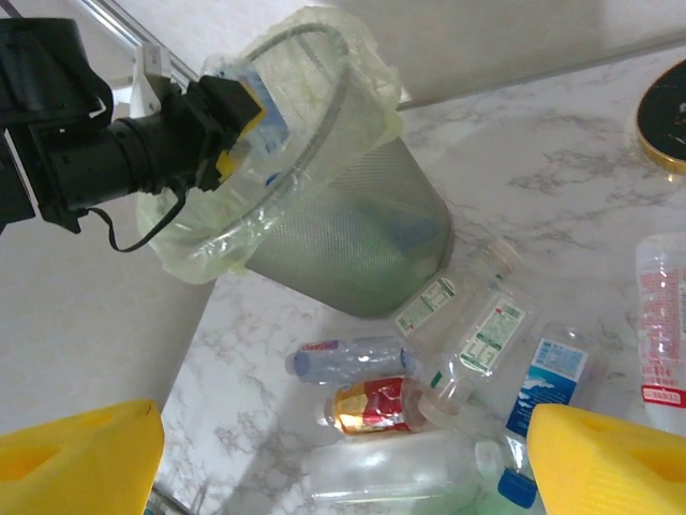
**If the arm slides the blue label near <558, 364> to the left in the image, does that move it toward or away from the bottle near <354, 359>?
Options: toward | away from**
toward

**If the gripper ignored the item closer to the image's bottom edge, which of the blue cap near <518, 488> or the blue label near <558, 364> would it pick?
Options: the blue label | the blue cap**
the blue label

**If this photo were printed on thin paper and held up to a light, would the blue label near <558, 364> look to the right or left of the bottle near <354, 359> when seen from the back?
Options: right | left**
left

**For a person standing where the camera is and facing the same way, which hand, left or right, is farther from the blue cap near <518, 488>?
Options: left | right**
left

